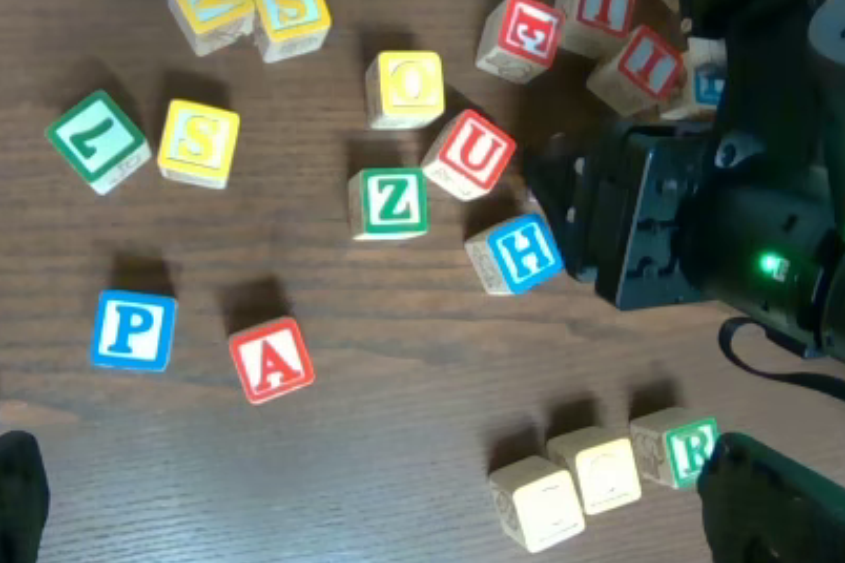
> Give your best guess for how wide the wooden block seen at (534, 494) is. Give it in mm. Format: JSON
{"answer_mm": 36}
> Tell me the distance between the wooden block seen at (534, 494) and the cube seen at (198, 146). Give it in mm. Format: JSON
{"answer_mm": 217}
